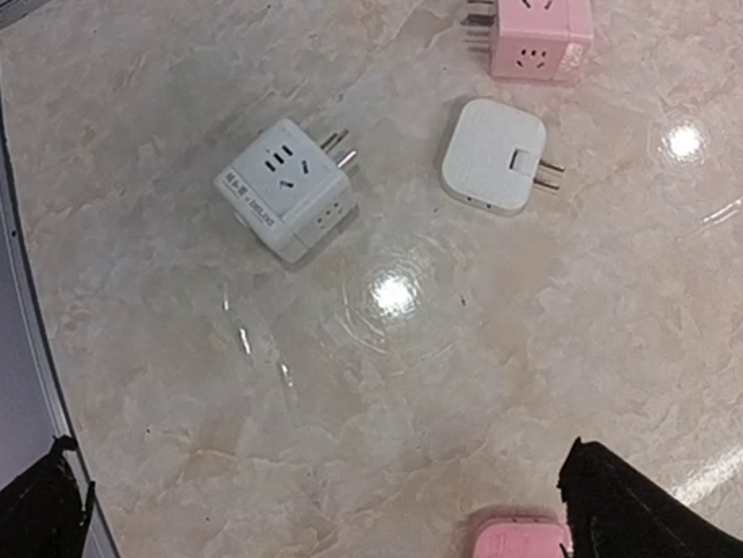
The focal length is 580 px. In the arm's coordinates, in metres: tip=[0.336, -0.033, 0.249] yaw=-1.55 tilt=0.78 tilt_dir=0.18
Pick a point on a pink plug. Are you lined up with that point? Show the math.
Pink plug: pixel (545, 23)
Spot straight below the gripper: (386, 413)
Error right in the image ≈ 0.111 m
Error up in the image ≈ 0.213 m
Image right, in the arm's axes = (cos(yaw), sin(yaw)) = (cos(-1.55), sin(-1.55)) = (0.021, -1.000)
Image up, in the arm's axes = (-sin(yaw), cos(yaw)) = (1.000, 0.021)
Move = error right · image right + error up · image up = 0.111 · (0.021, -1.000) + 0.213 · (1.000, 0.021) = (0.215, -0.107) m
Goal = tip + move = (0.336, -0.033) + (0.215, -0.107) = (0.551, -0.140) m
Distance to move = √(0.215² + (-0.107)²) = 0.240 m
Lined up (within 0.02 m)? 0.240 ≥ 0.02, so no
